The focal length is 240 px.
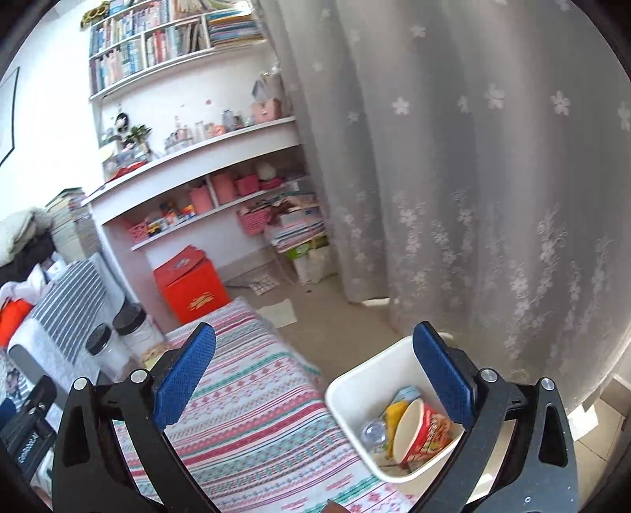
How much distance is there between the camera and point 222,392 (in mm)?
393

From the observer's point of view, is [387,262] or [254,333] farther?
[387,262]

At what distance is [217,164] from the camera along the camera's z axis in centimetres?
78.7

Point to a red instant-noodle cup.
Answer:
(422,434)

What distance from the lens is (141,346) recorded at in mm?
408

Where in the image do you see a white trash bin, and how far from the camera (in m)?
(355, 385), 0.392 m

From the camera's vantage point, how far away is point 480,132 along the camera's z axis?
28.7 cm

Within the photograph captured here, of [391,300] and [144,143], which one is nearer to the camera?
[391,300]

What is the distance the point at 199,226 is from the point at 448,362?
1.328m

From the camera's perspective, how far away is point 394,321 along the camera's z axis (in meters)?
0.707

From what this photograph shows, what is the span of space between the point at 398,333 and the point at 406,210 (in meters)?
0.420

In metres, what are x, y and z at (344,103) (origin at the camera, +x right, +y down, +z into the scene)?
(0.078, -0.430, 0.580)

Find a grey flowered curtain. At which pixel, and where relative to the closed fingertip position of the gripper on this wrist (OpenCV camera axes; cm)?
[473, 178], offset (31.5, -19.6, 26.8)

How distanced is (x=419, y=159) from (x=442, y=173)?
0.194 feet

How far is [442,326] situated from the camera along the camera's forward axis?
0.630 meters

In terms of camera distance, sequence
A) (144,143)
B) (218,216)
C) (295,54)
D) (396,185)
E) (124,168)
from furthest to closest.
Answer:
(218,216) > (144,143) > (124,168) > (295,54) > (396,185)

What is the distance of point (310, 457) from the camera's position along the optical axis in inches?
10.34

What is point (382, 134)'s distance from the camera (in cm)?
46.2

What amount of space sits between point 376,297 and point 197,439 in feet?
2.464

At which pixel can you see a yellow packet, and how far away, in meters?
(392, 414), 0.407 meters

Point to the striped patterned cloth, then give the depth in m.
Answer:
(256, 410), 0.350 m

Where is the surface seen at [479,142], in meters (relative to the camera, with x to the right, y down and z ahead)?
(0.268, -0.188, 0.300)
